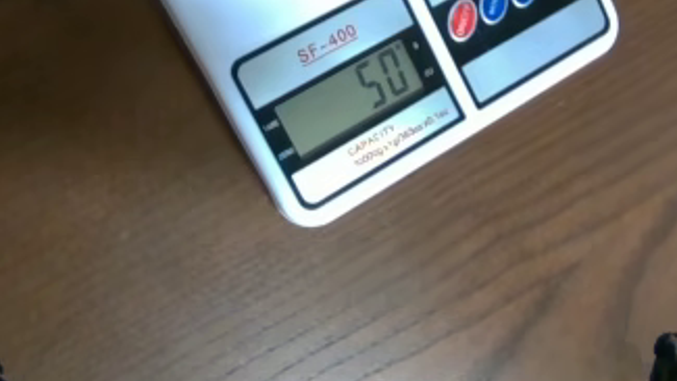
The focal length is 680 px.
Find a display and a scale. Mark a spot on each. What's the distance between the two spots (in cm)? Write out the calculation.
Display: at (373, 86), depth ≈ 23.1 cm
Scale: at (382, 21), depth ≈ 23.2 cm
Offset across the image ≈ 2.2 cm
Depth offset = 23.2 - 23.1 = 0.1 cm
Straight-line distance = √(offset across the image² + depth offset²) = √(2.2² + 0.1²) = 2.2 cm
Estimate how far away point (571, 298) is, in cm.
26.0
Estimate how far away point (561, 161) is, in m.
0.265
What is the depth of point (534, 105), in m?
0.265
